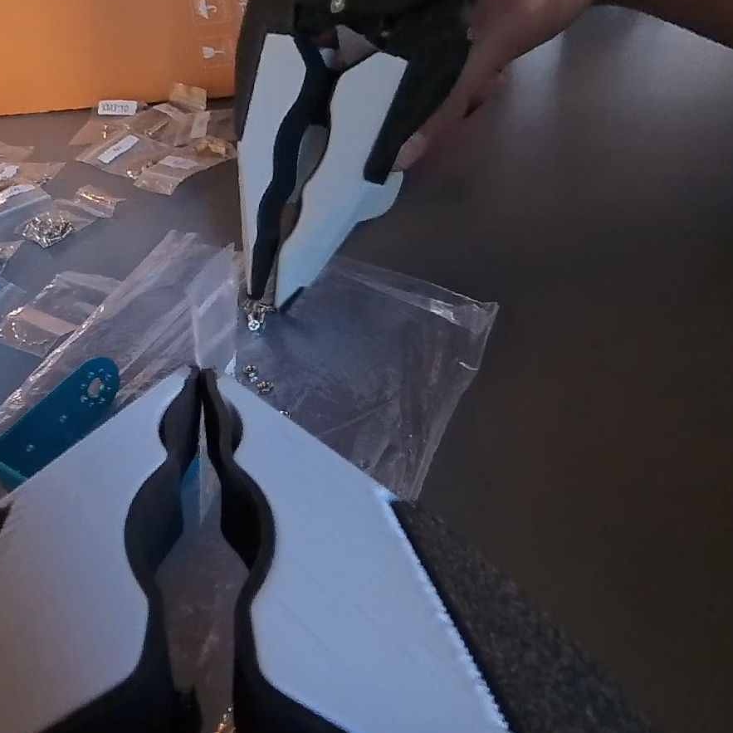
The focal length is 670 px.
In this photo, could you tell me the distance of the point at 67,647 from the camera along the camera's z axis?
0.214ft

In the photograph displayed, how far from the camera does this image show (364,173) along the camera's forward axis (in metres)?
0.263

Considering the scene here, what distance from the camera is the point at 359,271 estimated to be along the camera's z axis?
0.314 m

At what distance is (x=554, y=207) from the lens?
0.343m

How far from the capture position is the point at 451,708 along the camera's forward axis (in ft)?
0.224

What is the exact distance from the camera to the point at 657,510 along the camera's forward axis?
0.715 feet

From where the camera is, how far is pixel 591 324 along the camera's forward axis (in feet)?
0.923

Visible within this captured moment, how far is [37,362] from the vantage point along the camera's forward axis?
0.906 feet
